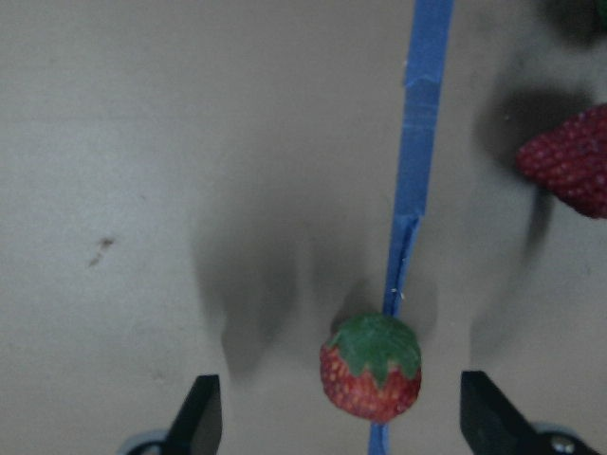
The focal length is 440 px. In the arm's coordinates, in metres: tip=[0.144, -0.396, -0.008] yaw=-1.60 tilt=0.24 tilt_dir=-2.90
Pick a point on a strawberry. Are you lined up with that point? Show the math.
Strawberry: pixel (372, 357)
Spot straight below the gripper: (338, 387)
Gap right in the image ~ 0.007 m
Gap up in the image ~ 0.029 m
Image right, in the arm's axes = (cos(yaw), sin(yaw)) = (cos(-1.60), sin(-1.60)) = (-0.029, -1.000)
Image up, in the arm's axes = (-sin(yaw), cos(yaw)) = (1.000, -0.029)
Move = gap right * image right + gap up * image up = 0.007 * (-0.029, -1.000) + 0.029 * (1.000, -0.029) = (0.029, -0.008) m
New position = tip + move = (0.144, -0.396) + (0.029, -0.008) = (0.173, -0.404) m
Length of the move = sqrt(0.029**2 + (-0.008)**2) = 0.030 m
Lined up (within 0.02 m)? 0.030 >= 0.02, so no
